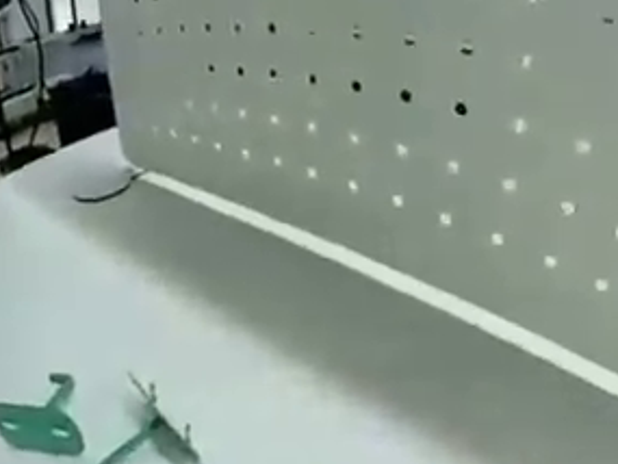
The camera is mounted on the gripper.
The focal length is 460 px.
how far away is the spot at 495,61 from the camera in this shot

15.7 cm

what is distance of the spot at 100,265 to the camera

26.6 cm

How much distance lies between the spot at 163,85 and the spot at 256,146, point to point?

9.6 cm

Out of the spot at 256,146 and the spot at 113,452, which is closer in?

The spot at 113,452

